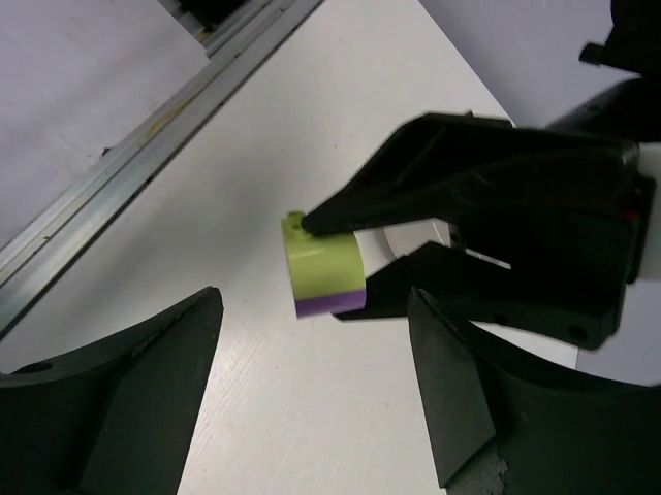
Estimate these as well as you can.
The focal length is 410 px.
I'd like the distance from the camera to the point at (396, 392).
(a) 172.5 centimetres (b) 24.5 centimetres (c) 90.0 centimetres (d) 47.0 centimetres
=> (d)
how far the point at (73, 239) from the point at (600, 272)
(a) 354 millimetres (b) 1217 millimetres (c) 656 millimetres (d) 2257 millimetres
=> (a)
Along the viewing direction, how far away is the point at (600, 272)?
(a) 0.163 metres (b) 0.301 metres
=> (a)
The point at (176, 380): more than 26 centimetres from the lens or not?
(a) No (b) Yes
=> (a)
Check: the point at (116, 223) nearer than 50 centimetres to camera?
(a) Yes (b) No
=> (a)
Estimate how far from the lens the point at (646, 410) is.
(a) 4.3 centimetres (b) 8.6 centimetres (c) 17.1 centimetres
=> (a)
